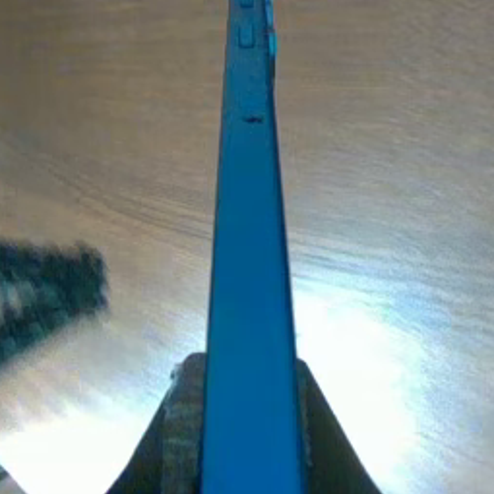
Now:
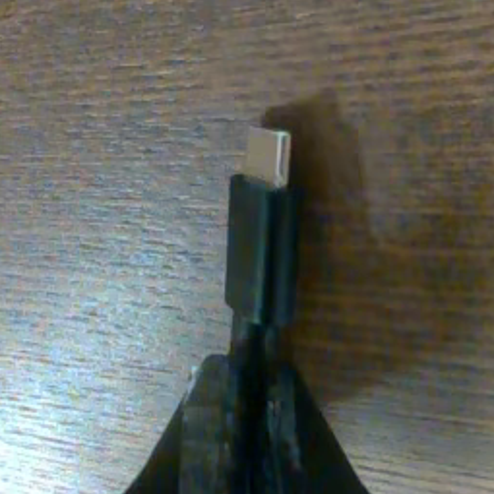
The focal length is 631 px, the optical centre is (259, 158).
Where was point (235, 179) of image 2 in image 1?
out of view
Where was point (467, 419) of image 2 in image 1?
out of view
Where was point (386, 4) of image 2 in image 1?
out of view
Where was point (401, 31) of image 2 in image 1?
out of view
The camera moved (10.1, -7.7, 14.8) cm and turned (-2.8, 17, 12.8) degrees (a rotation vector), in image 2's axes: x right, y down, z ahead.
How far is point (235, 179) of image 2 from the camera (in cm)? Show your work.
In image 1: out of view, so can't triangulate
Depth ≈ 8.6 cm
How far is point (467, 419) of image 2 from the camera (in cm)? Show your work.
In image 1: out of view, so can't triangulate
Depth ≈ 8.8 cm
